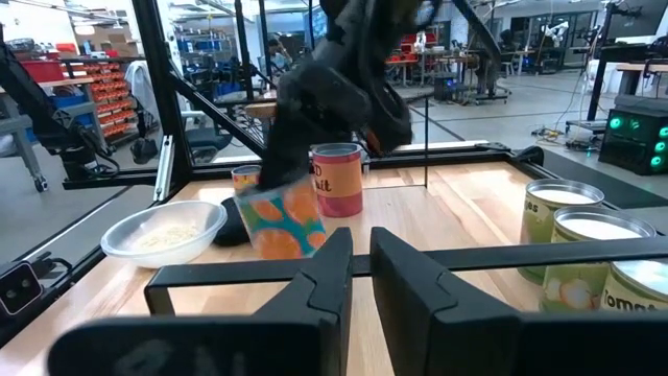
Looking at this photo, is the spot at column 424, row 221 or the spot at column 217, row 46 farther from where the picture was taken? the spot at column 217, row 46
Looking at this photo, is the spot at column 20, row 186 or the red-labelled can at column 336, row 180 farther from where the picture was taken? the spot at column 20, row 186
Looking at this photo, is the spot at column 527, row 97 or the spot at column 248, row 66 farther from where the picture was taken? the spot at column 527, row 97
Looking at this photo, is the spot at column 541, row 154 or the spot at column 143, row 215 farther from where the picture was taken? the spot at column 541, row 154
